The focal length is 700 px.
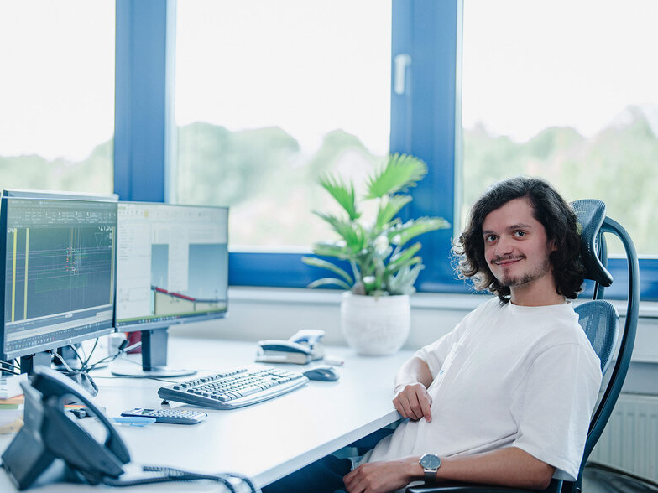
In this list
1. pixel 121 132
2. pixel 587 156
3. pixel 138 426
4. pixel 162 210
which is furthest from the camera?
pixel 121 132

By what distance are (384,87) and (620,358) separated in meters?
1.55

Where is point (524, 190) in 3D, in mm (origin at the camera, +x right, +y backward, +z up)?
(458, -1666, 130)

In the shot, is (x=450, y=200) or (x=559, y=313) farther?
(x=450, y=200)

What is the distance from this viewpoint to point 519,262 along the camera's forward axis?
161cm

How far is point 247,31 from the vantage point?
2.96 m

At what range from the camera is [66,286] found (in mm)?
1643

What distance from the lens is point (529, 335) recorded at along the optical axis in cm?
150

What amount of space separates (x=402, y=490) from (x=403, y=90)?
1.64 m

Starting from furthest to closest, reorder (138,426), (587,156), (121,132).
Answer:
(121,132)
(587,156)
(138,426)

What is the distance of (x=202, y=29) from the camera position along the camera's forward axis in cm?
302

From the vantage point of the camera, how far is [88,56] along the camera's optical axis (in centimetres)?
319

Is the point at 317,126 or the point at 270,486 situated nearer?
the point at 270,486

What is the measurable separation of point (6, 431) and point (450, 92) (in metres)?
1.92

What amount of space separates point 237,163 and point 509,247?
1.62 m

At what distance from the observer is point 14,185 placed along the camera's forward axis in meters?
3.34

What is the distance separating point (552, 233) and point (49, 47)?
2638 millimetres

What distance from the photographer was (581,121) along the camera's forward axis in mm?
2510

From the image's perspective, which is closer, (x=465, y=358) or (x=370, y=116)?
(x=465, y=358)

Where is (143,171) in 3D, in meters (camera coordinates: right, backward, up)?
(-0.81, -3.05, 0.33)

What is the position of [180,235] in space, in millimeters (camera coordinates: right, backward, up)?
(-442, -2077, 34)

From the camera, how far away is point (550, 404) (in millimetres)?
1362

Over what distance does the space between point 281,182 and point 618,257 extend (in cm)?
131
